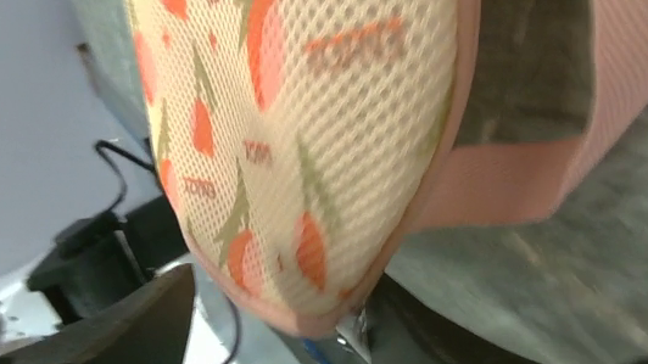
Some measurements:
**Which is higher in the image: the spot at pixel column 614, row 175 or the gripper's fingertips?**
the spot at pixel column 614, row 175

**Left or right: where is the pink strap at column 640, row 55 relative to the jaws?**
right

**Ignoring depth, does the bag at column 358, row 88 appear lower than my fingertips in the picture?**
no

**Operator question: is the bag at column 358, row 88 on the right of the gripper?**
yes

